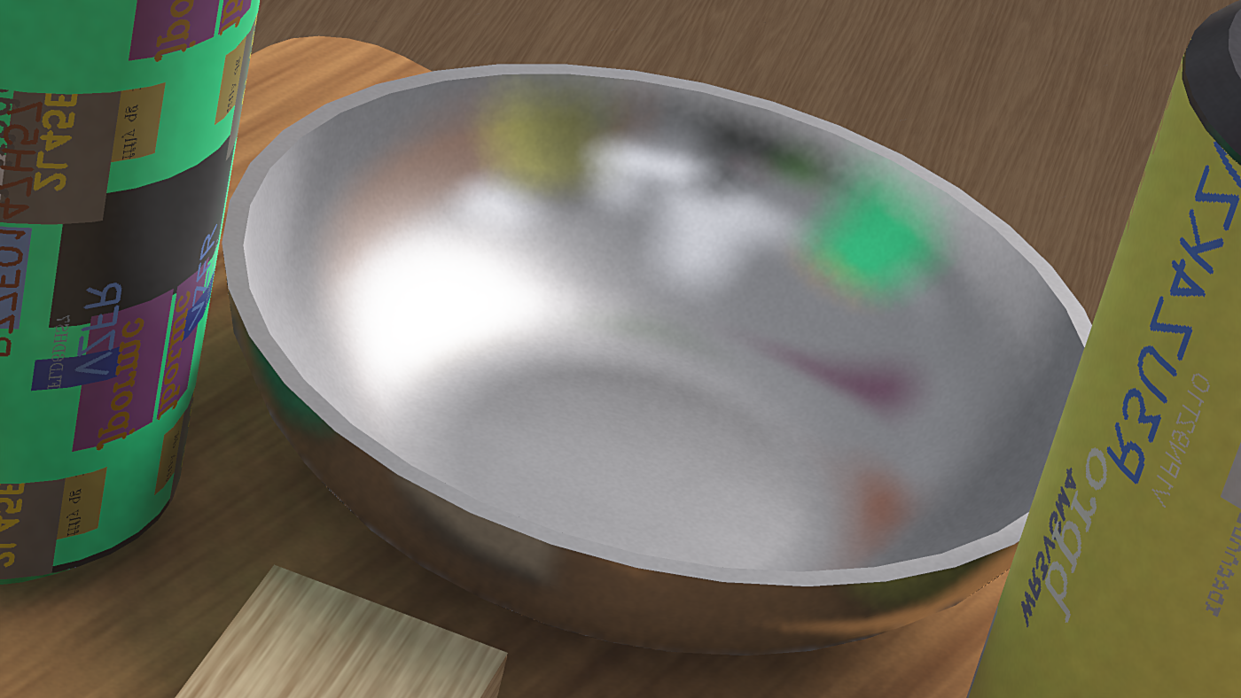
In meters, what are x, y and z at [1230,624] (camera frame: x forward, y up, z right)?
(0.412, -0.033, 0.072)

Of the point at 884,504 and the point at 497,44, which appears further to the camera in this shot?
the point at 497,44

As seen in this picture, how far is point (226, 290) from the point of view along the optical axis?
1.773 feet

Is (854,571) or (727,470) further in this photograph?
(727,470)

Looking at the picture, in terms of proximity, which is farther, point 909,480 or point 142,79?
point 909,480

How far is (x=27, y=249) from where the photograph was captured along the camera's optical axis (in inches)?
17.03

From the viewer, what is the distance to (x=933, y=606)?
1.530ft

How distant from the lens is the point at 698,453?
52.3 cm

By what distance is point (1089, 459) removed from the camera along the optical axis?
42.3cm

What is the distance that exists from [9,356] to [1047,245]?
1680mm

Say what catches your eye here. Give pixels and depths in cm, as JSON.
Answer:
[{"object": "bowl", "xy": [651, 353], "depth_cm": 54.3}]

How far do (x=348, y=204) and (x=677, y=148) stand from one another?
5.7 cm

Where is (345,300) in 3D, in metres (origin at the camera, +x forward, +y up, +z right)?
(0.521, 0.007, -0.041)

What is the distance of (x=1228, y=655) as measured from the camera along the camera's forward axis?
0.414 m

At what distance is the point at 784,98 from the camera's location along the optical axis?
2171 mm

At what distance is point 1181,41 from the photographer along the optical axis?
2.350 m

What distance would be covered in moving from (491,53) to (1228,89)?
175.6 cm

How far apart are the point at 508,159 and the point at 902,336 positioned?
0.068 m
